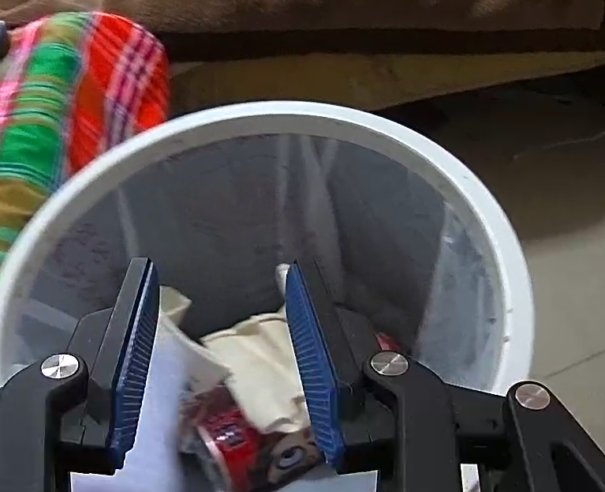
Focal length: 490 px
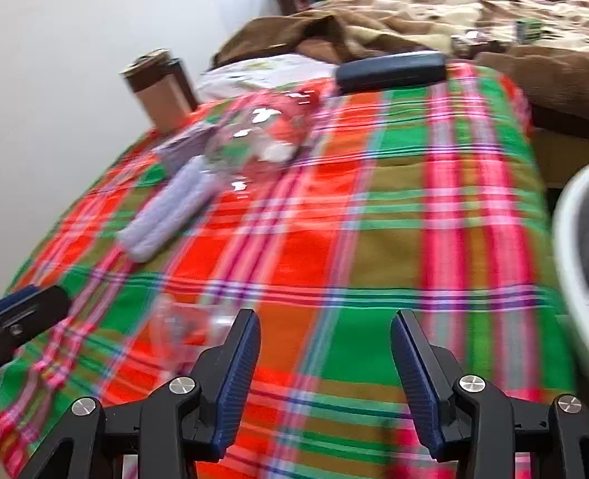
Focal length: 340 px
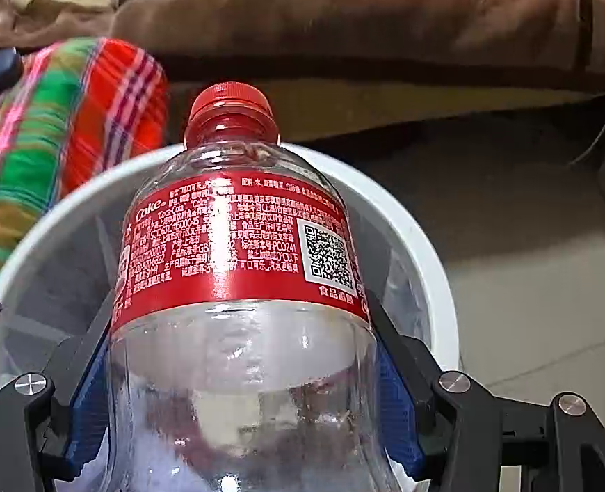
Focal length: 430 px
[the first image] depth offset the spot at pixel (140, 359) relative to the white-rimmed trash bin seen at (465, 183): -12.0 cm
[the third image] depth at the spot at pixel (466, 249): 76.8 cm
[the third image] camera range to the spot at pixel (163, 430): 7.3 cm
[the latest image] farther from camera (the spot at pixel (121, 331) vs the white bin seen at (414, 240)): the white bin seen at (414, 240)
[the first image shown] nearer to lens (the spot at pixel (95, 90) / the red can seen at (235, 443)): the red can seen at (235, 443)
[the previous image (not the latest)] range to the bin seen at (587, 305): 12.0 cm
